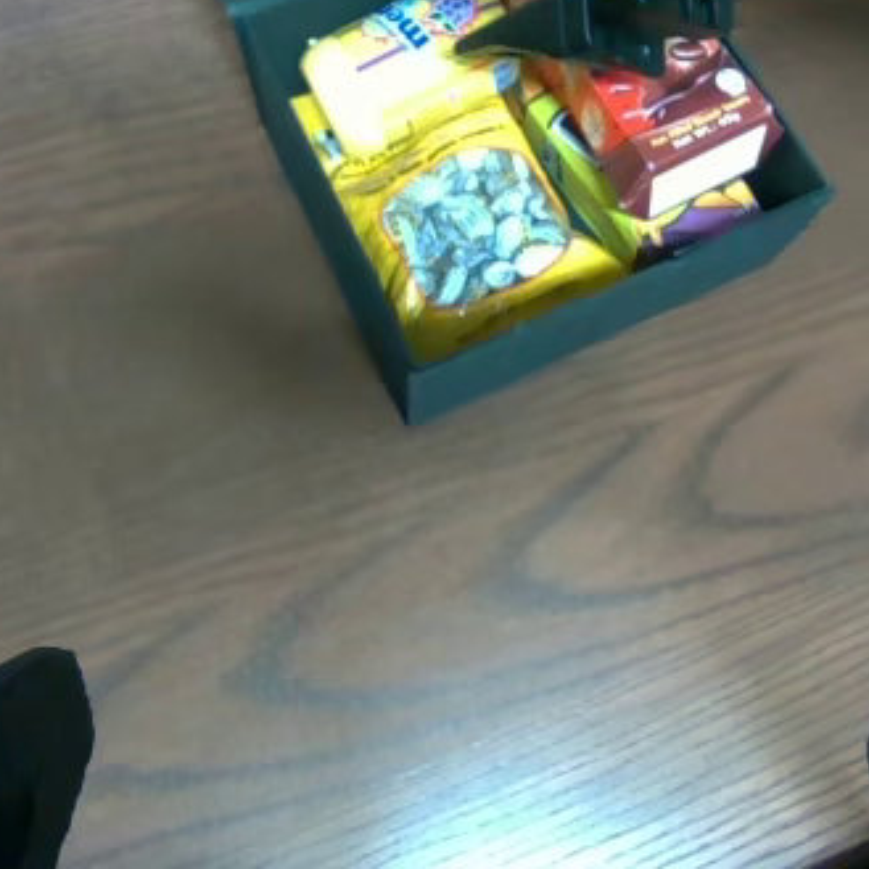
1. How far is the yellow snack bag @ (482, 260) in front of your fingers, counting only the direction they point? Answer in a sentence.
The approach depth from the fingertips to the yellow snack bag @ (482, 260) is about 30.6 centimeters.
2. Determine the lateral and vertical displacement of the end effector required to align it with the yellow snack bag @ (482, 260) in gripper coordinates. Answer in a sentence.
Aligning the claw with the yellow snack bag @ (482, 260) in the gripper's frame takes 0.3 centimeters right and 4.4 centimeters down.
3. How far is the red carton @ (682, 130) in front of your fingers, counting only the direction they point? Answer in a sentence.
The approach depth from the fingertips to the red carton @ (682, 130) is about 28.6 centimeters.
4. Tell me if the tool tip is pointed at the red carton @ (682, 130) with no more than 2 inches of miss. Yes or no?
no
